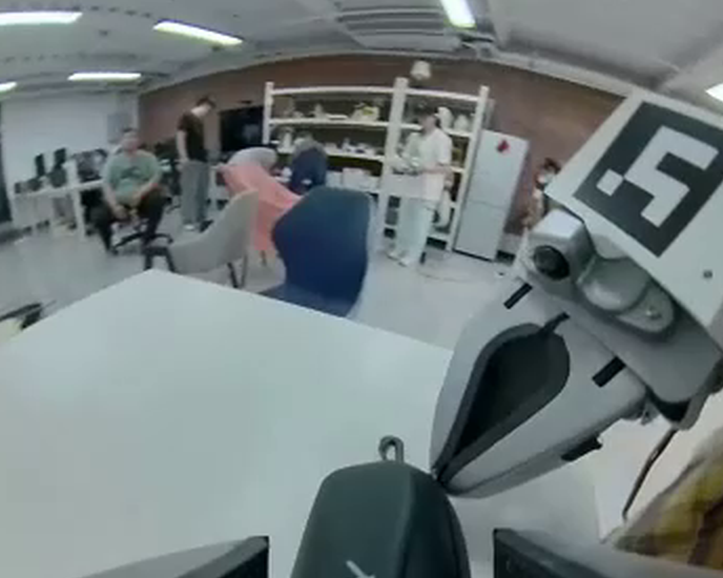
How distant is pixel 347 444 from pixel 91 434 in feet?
0.618

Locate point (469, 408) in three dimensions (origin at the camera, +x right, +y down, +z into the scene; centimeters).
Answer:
(5.7, 6.0, 15.1)

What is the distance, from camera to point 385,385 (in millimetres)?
257

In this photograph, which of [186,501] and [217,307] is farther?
[217,307]

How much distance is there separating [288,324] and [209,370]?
0.337 feet

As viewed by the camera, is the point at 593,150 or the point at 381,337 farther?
the point at 381,337

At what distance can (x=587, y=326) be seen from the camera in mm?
118

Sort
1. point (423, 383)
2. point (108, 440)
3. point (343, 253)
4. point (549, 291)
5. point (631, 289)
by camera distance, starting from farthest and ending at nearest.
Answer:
point (343, 253), point (423, 383), point (108, 440), point (549, 291), point (631, 289)

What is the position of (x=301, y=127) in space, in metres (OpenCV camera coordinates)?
(-0.873, -2.406, 4.718)

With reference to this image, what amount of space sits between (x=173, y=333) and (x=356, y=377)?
19.8 cm

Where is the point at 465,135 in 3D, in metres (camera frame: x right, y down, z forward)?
(1.197, -1.888, 3.757)

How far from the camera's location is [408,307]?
8.274 feet

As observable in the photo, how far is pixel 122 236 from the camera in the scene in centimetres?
343.1

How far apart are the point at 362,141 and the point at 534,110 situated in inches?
88.91

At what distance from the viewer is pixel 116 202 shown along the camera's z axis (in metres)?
3.009

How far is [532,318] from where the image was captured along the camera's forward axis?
5.70 inches

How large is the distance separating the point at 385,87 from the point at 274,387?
4610 millimetres

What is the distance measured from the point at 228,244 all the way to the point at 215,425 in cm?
113.8

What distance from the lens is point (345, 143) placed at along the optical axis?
455.3 cm

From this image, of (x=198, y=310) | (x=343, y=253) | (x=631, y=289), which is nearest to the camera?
(x=631, y=289)

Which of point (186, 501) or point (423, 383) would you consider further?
point (423, 383)

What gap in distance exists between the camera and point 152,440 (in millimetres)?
178

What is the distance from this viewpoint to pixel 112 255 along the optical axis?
305.3 cm
